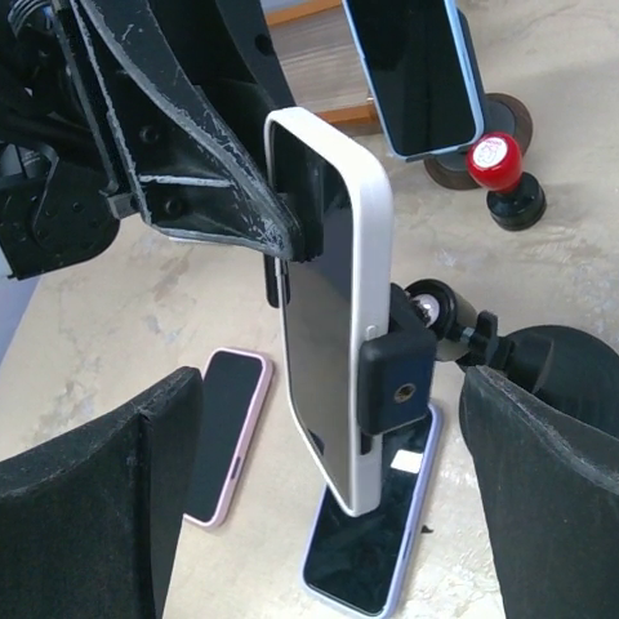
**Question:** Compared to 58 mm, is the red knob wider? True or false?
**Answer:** False

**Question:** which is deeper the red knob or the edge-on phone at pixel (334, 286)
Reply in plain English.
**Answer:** Of the red knob and the edge-on phone at pixel (334, 286), the more remote from the camera is the red knob.

